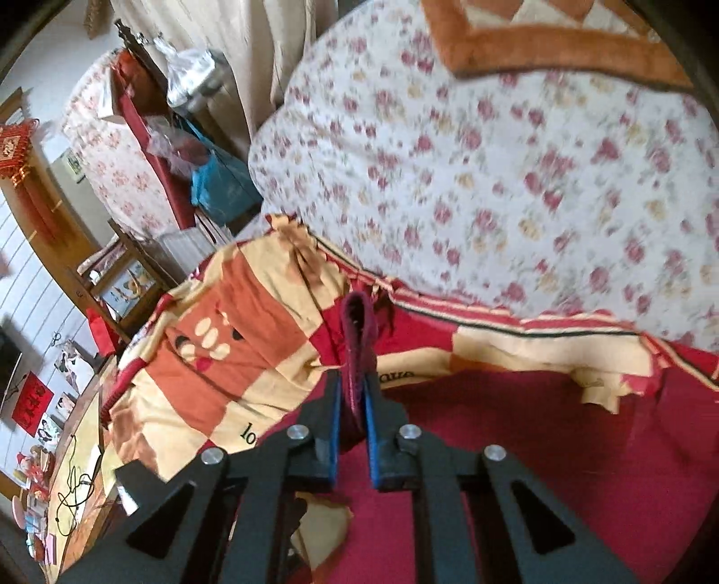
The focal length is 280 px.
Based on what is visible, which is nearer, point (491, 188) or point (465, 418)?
point (465, 418)

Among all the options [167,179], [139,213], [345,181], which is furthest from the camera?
[139,213]

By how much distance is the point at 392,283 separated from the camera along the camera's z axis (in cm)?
40.3

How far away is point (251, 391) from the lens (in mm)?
369

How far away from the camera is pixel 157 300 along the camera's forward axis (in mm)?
1130

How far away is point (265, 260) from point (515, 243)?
40.6 centimetres

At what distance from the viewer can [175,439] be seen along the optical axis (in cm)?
32.5

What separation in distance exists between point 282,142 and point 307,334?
0.431 metres

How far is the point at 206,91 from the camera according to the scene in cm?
64.8

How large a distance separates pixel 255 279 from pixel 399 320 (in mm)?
257

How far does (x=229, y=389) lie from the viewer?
367 millimetres

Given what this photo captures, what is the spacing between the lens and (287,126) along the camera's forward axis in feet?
1.643

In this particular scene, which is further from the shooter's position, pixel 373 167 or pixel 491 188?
pixel 373 167

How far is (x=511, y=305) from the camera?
0.300m

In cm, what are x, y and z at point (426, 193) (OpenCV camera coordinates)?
(11.0, -16.0, 35.3)

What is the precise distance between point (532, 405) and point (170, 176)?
1017mm

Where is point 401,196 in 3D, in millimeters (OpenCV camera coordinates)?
(80, -165, 380)

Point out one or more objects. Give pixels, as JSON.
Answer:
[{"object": "sleeve cuff", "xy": [357, 333]}, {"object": "orange checked blanket", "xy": [539, 50]}]
